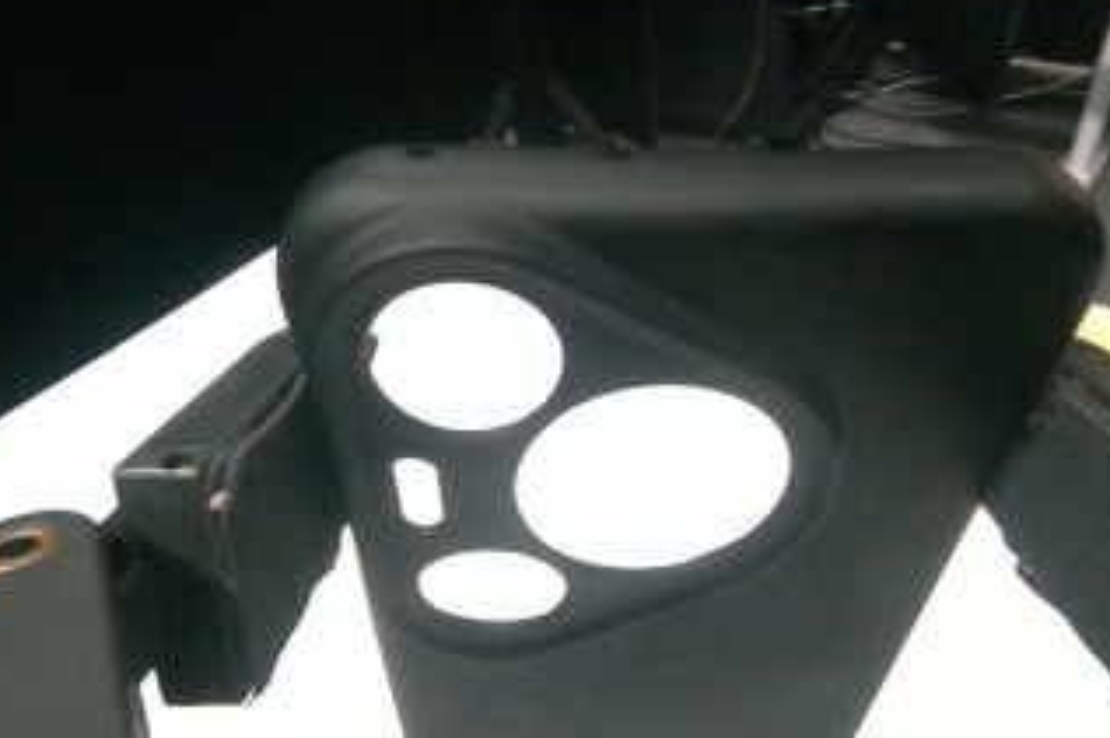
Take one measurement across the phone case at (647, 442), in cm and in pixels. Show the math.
Actual span ≈ 7.1 cm
Opposite edges: (334, 442), (1010, 442)
Span in the image = 1010 - 334 = 676 px
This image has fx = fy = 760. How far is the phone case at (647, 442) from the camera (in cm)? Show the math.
Depth = focal length × actual span / span in the image = 760 × 7.1 / 676 = 8.0 cm
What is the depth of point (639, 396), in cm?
7.6
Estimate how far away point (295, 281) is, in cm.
7.0
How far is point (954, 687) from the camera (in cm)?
26.9
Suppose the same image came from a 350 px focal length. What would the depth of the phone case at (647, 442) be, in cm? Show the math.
Depth = focal length × actual span / span in the image = 350 × 7.1 / 676 = 3.7 cm
